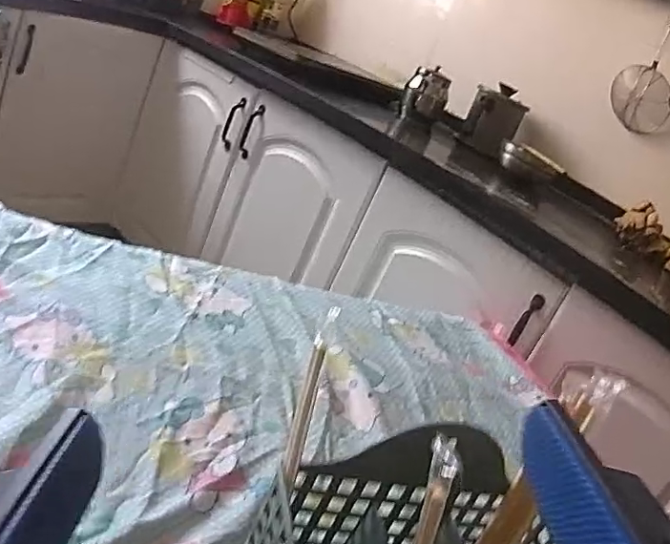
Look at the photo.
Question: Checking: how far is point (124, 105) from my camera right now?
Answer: 1488 millimetres

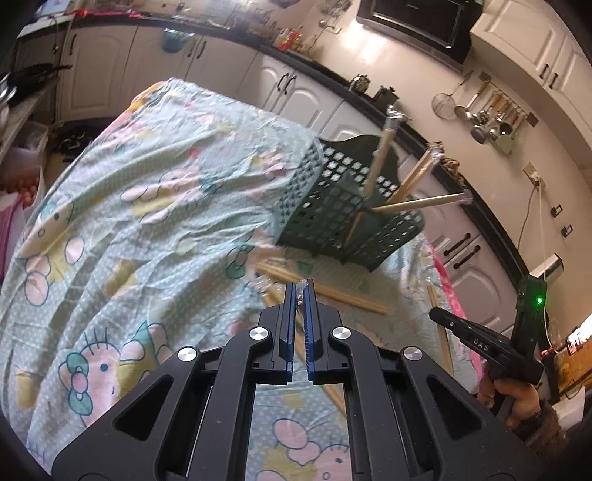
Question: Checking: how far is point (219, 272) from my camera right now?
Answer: 210 millimetres

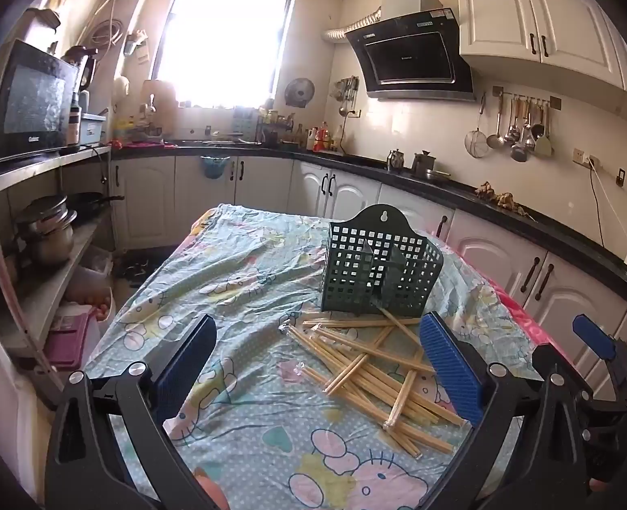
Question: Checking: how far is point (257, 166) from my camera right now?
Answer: 1564 millimetres

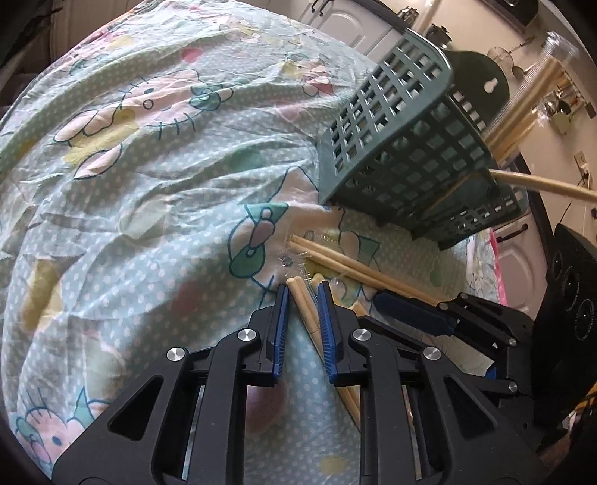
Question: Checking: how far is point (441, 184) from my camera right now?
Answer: 128 millimetres

